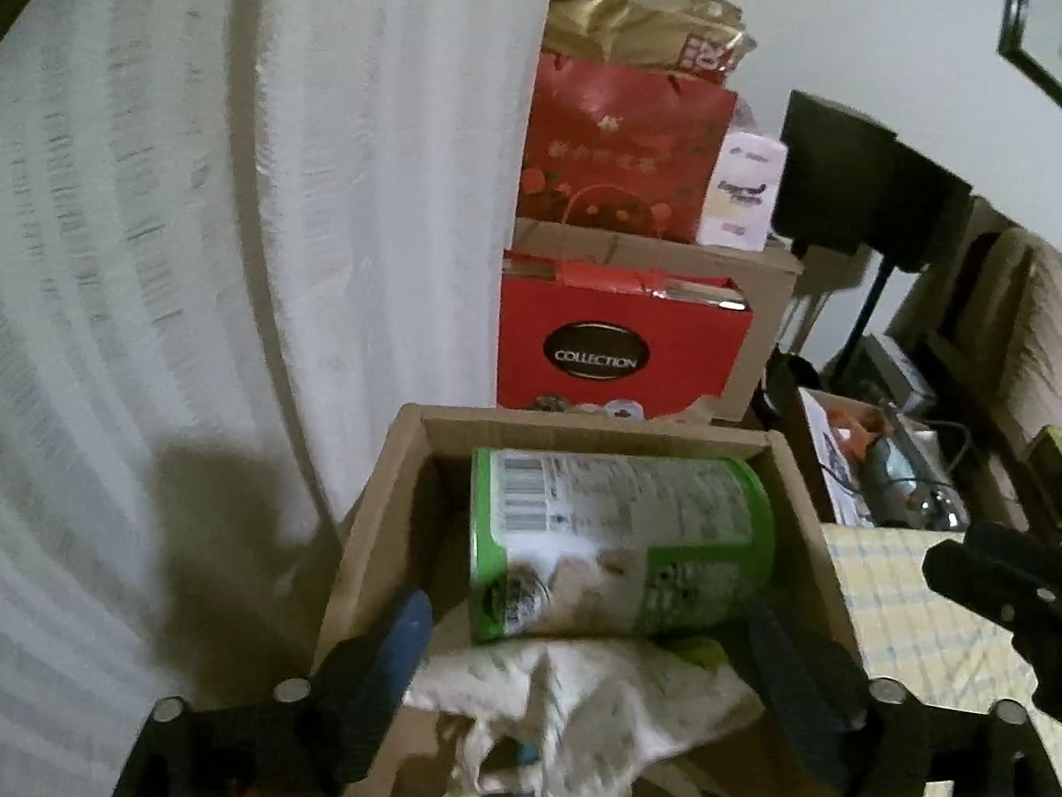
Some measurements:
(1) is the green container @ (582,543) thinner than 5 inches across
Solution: yes
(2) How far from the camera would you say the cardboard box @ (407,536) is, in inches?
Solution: About 9.7 inches from the camera.
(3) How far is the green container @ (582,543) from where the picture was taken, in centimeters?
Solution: The depth is 20.1 centimeters.
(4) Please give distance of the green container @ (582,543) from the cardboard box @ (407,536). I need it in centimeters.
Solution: That's roughly 10.6 centimeters.
